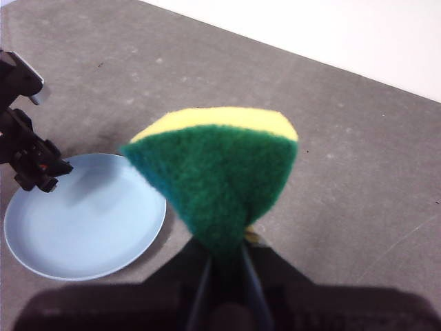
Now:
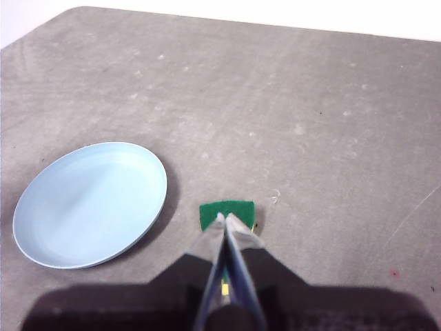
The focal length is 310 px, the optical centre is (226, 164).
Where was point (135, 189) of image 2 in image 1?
[128, 207]
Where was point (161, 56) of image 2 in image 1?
[159, 60]
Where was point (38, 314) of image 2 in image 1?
on the gripper
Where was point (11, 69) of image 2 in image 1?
out of view
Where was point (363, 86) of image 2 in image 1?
[347, 130]
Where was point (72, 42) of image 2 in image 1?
[64, 23]
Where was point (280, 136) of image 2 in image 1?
hidden
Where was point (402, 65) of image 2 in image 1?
[383, 114]
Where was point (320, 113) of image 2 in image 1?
[307, 151]
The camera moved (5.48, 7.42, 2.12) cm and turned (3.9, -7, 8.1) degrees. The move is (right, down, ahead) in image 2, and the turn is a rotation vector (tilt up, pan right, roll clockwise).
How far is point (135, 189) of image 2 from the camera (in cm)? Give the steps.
Same point in image 1: (128, 207)
Lens distortion: small
Corrected for the turn = (128, 207) rotated by (-3.9, 7, -8.1) degrees = (176, 238)
Shift in y = 238 − 189 = 49 px
Pixels from centre = 238 − 164 = 74 px
Depth = (focal length × move down − pixels from centre × move ahead) ÷ shift = (310 × 7.42 − 74 × 2.12) ÷ 49 = (2300.2 − 156.88) ÷ 49 = 2143.32 ÷ 49 = 43.7 cm
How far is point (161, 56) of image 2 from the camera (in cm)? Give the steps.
Same point in image 1: (159, 60)
Lens distortion: small
Corrected for the turn = (159, 60) rotated by (-3.9, 7, -8.1) degrees = (187, 92)
Shift in y = 92 − 56 = 36 px
Pixels from centre = 92 − 164 = -72 px
Depth = (focal length × move down − pixels from centre × move ahead) ÷ shift = (310 × 7.42 − (-72) × 2.12) ÷ 36 = (2300.2 − (-152.64)) ÷ 36 = 2452.84 ÷ 36 = 68.1 cm
